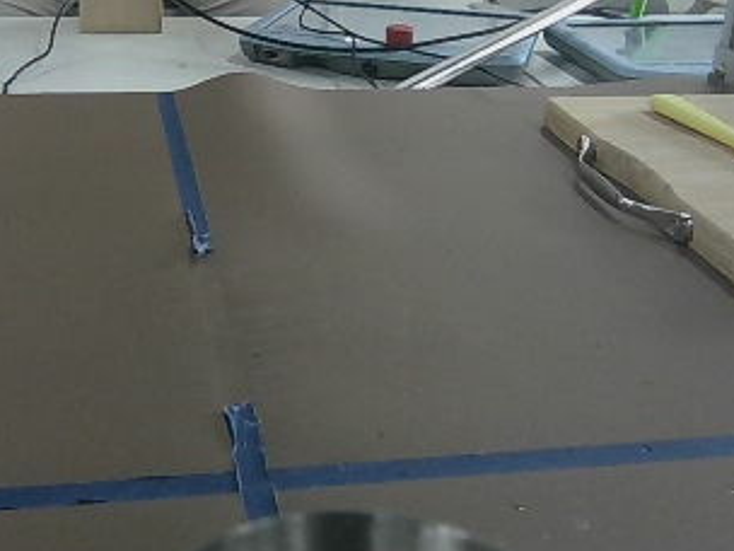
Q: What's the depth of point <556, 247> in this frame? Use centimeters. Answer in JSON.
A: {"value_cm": 49.4}
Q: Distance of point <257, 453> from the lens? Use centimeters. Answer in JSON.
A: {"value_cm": 33.9}
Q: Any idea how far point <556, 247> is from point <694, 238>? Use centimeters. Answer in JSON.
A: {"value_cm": 6.0}
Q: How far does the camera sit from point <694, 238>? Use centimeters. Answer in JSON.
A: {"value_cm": 49.8}
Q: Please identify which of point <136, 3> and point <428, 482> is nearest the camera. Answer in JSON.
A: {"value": "point <428, 482>"}
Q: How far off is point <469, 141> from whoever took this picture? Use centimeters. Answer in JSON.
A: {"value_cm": 62.4}
